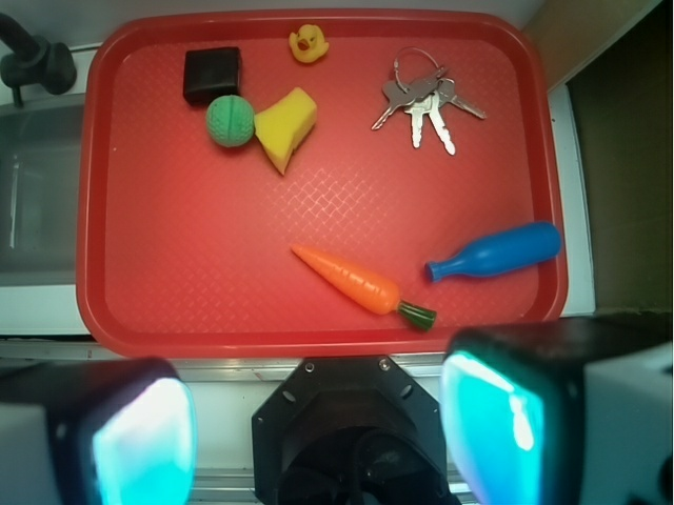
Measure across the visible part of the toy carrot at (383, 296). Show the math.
Actual span ≈ 13.6 cm
Edge pixels: (292, 251), (433, 321)
Span in the image = √((433 − 292)² + (321 − 251)²) = 157 px
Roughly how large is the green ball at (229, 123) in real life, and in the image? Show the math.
Actual span ≈ 4.4 cm
Edge pixels: (228, 96), (231, 147)
Span in the image = √((231 − 228)² + (147 − 96)²) = 51 px
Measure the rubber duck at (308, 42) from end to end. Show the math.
Actual span ≈ 3.4 cm
Edge pixels: (292, 51), (324, 35)
Span in the image = √((324 − 292)² + (51 − 35)²) = 36 px
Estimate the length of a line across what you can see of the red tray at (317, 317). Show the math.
Actual span ≈ 43.9 cm
Edge pixels: (80, 186), (558, 179)
Span in the image = √((558 − 80)² + (186 − 179)²) = 478 px
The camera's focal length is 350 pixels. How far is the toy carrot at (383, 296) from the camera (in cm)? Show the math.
Distance from the camera = focal length × actual span ÷ span in the image = 350 × 13.6 ÷ 157 = 30.3 cm
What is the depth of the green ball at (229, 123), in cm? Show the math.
Distance from the camera = focal length × actual span ÷ span in the image = 350 × 4.4 ÷ 51 = 30.2 cm
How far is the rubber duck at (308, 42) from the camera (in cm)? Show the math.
Distance from the camera = focal length × actual span ÷ span in the image = 350 × 3.4 ÷ 36 = 33.1 cm
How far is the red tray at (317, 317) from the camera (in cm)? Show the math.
Distance from the camera = focal length × actual span ÷ span in the image = 350 × 43.9 ÷ 478 = 32.1 cm
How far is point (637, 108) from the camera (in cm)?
26.1
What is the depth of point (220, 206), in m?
0.320
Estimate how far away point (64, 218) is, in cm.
32.6
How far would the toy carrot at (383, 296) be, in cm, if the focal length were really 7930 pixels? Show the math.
Distance from the camera = focal length × actual span ÷ span in the image = 7930 × 13.6 ÷ 157 = 686.9 cm
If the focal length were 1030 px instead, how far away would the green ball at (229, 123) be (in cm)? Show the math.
Distance from the camera = focal length × actual span ÷ span in the image = 1030 × 4.4 ÷ 51 = 88.9 cm
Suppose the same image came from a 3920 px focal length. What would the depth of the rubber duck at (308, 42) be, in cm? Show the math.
Distance from the camera = focal length × actual span ÷ span in the image = 3920 × 3.4 ÷ 36 = 370.2 cm
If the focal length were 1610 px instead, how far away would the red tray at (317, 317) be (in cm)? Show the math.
Distance from the camera = focal length × actual span ÷ span in the image = 1610 × 43.9 ÷ 478 = 147.9 cm
